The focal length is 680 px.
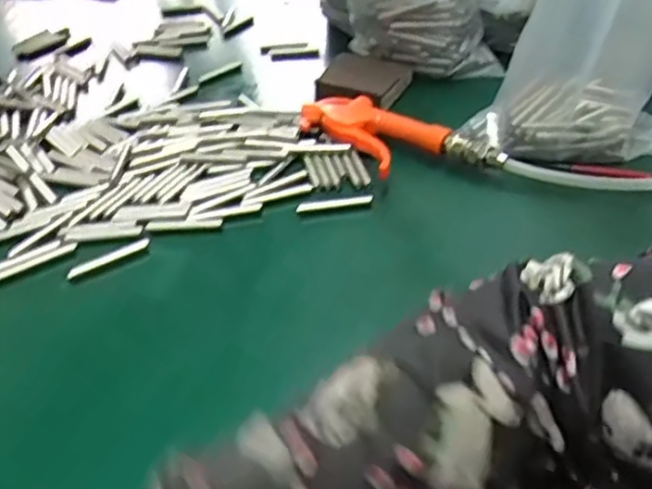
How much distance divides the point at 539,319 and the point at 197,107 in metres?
0.50

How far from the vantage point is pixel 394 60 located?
0.68 meters

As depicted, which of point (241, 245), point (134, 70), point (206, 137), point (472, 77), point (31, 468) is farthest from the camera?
point (134, 70)

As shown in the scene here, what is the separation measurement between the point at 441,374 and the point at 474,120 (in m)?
0.39

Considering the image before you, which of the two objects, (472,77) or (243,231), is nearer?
(243,231)

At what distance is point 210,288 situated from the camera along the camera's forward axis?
47.3 cm

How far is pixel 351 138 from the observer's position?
0.58m

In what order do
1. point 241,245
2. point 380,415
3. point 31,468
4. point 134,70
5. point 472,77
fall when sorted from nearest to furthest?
point 380,415 < point 31,468 < point 241,245 < point 472,77 < point 134,70

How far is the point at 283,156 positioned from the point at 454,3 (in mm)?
232

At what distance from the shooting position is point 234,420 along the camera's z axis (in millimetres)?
424

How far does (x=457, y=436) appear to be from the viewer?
231 millimetres

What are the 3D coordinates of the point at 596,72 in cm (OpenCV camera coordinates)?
(35.3, -22.4, 86.6)

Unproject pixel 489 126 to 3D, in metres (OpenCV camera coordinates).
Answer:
(0.142, -0.103, 0.583)

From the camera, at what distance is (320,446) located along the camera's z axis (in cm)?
23.0

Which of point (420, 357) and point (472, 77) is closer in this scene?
point (420, 357)

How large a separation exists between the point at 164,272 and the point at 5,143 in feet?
0.88

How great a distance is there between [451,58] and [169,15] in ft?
1.52

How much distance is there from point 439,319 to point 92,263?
0.32 m

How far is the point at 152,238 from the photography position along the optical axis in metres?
0.52

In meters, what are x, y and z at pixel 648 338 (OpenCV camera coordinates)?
(0.104, 0.030, 0.216)

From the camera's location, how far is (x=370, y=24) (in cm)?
67.1

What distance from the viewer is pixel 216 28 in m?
0.84

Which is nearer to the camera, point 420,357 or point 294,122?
point 420,357
